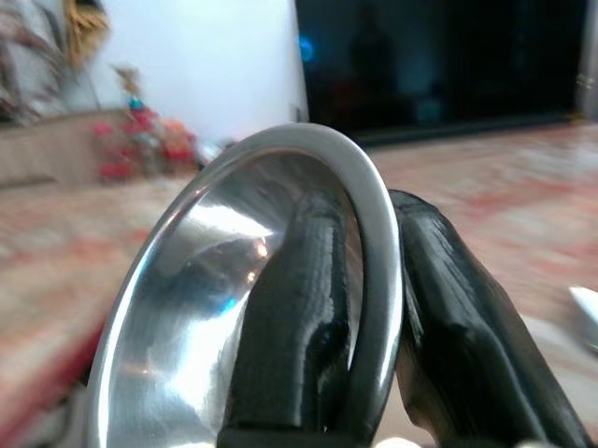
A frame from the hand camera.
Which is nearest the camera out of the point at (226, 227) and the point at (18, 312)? The point at (226, 227)
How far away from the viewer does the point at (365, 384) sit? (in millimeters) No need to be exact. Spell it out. Sixty-one millimetres
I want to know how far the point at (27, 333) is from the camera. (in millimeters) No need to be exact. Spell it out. Three hundred sixty-two millimetres
